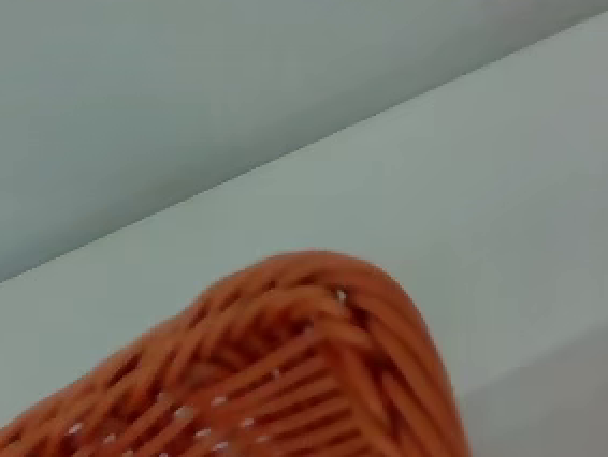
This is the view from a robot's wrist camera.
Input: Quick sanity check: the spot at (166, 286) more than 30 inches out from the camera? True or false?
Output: False
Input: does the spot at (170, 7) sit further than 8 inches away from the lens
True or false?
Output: True
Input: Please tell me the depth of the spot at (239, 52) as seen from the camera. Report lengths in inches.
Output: 17.4
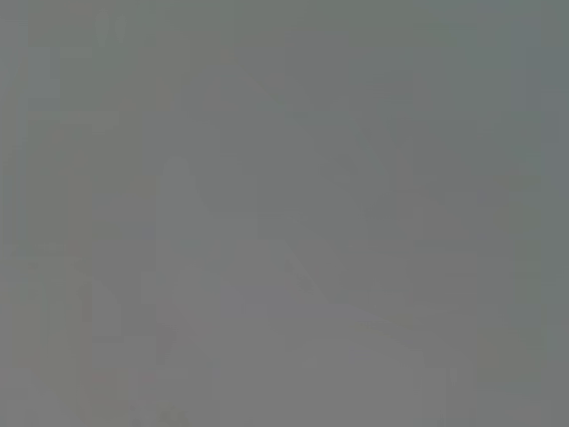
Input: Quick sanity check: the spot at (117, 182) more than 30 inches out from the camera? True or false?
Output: False
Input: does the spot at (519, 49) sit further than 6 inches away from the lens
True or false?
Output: True
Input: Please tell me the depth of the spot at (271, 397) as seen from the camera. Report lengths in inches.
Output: 13.1
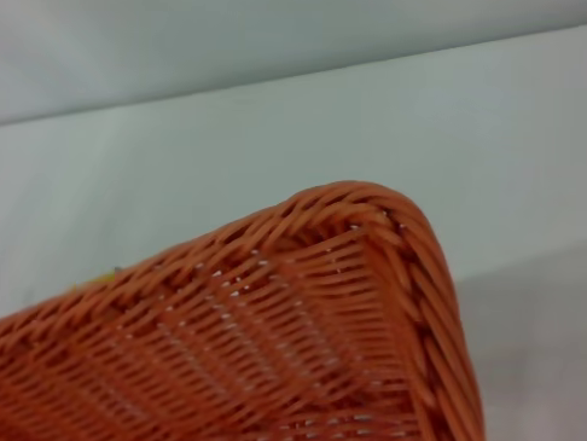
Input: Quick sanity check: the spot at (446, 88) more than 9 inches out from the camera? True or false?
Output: True
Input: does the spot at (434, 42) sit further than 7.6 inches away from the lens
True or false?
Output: True
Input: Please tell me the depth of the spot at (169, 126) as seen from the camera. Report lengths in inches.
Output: 24.4
